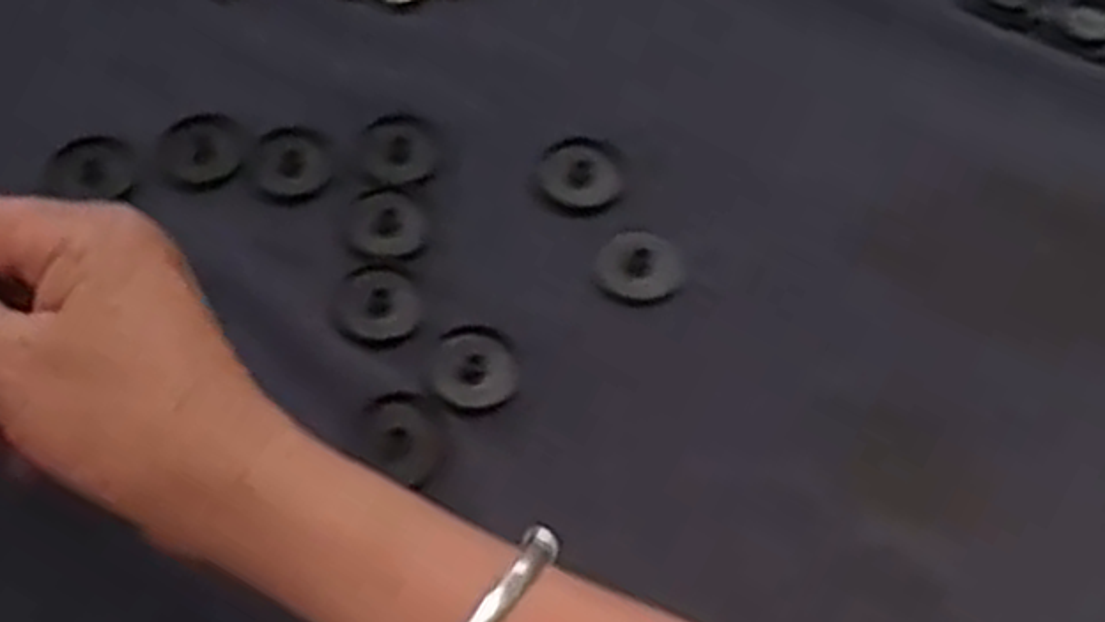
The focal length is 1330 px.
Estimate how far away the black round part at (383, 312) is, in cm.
46.8
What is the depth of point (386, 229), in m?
0.483
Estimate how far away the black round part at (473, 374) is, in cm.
45.6
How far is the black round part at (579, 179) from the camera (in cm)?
49.8
